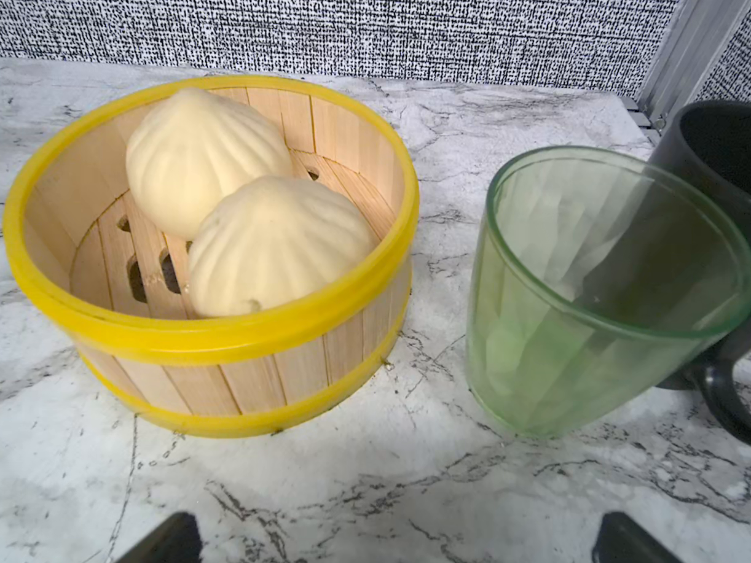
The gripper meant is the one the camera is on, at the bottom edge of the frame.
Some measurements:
gripper tip distance to the steamer basket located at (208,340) (centimetres) = 8
